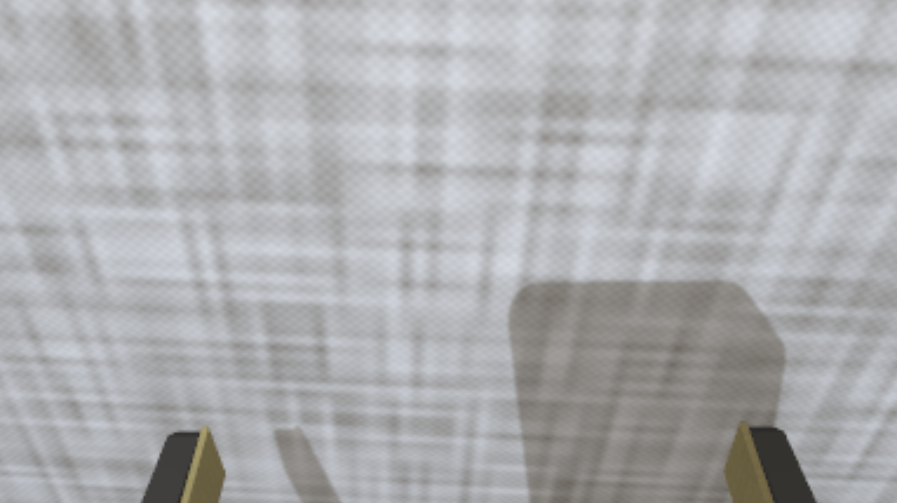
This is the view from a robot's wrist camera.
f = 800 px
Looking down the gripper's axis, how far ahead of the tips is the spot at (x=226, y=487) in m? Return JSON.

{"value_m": 0.020}

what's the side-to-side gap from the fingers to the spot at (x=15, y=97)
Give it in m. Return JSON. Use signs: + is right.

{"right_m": -0.059}

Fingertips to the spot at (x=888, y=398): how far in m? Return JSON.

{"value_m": 0.074}

